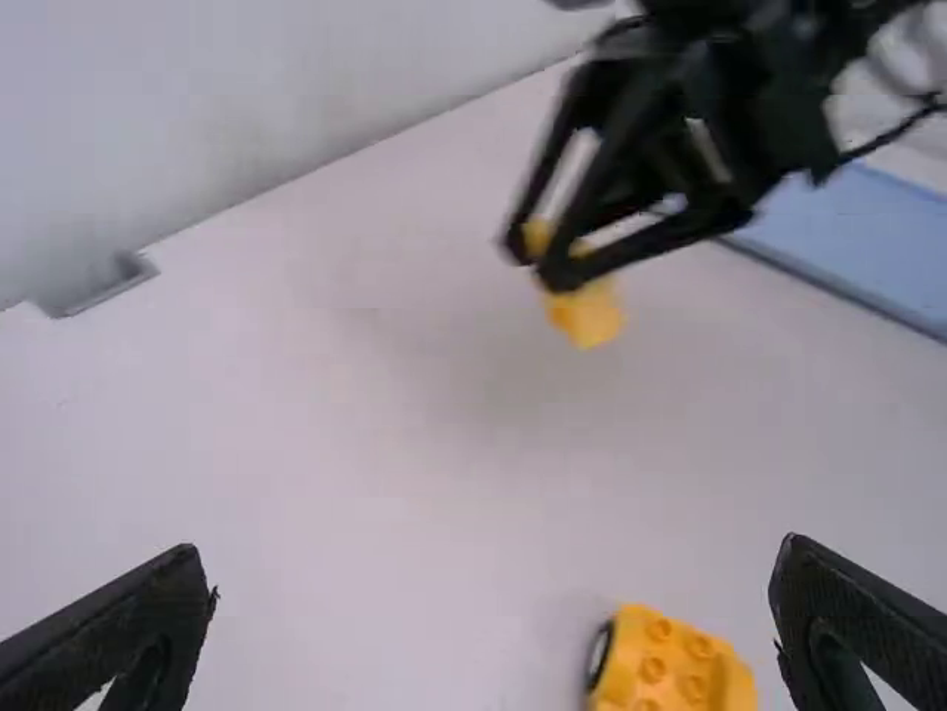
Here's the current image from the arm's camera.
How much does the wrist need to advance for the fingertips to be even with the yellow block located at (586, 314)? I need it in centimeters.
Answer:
Around 14 cm
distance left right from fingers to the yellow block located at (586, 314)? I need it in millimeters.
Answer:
Right 39 mm
